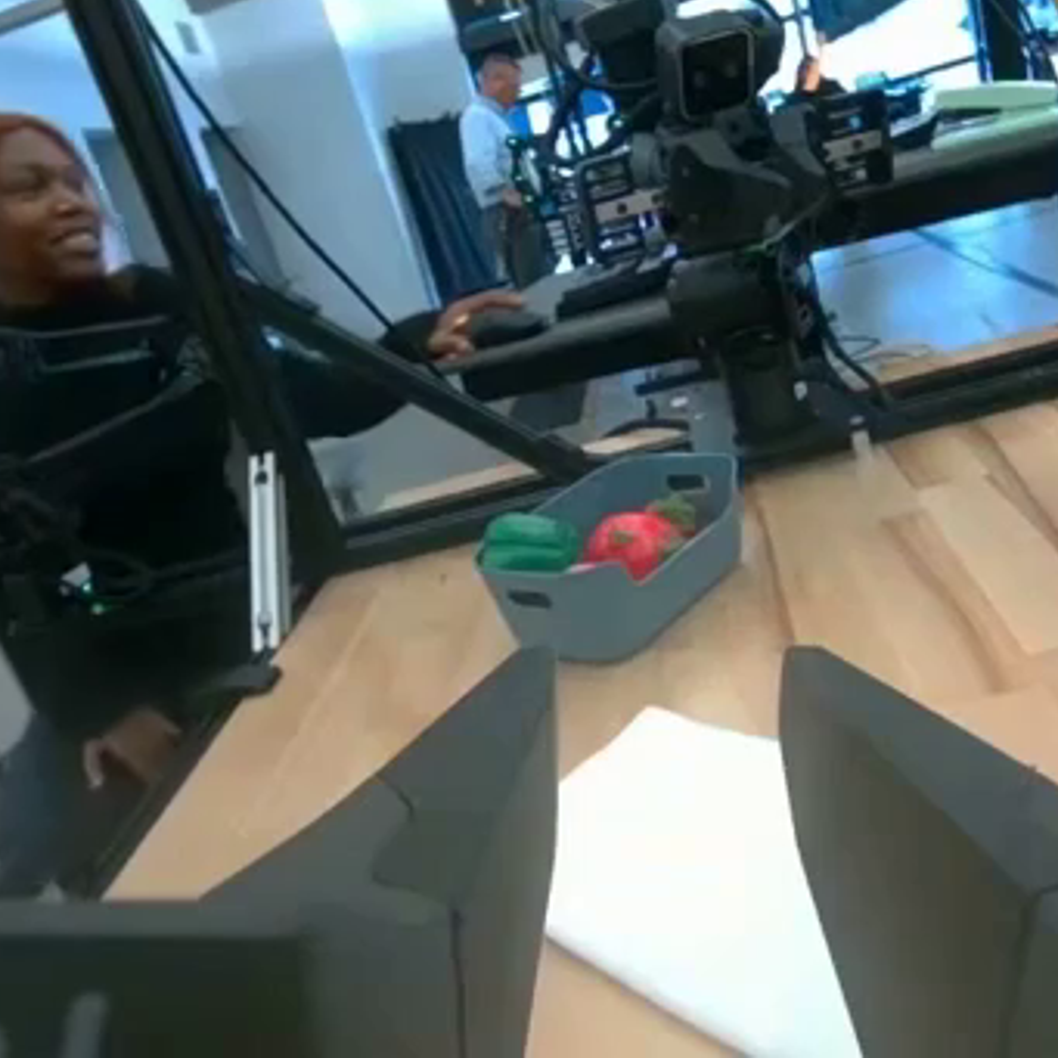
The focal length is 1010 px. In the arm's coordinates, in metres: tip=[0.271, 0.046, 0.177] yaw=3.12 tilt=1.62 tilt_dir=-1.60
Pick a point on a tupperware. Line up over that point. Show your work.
Tupperware: pixel (612, 581)
Where the gripper would land: below the picture
Offset right in the picture ~ -0.043 m
Offset up in the picture ~ 0.375 m
Picture right, in the arm's axes = (cos(yaw), sin(yaw)) = (cos(3.12), sin(3.12)) = (-1.000, 0.022)
Picture up, in the arm's axes = (-sin(yaw), cos(yaw)) = (-0.022, -1.000)
Move = offset right * picture right + offset up * picture up = -0.043 * (-1.000, 0.022) + 0.375 * (-0.022, -1.000) = (0.035, -0.376) m
New position = tip + move = (0.271, 0.046) + (0.035, -0.376) = (0.306, -0.330) m
Length of the move = sqrt(0.035**2 + (-0.376)**2) = 0.378 m
Lined up already (within 0.02 m)? 0.378 >= 0.02, so no
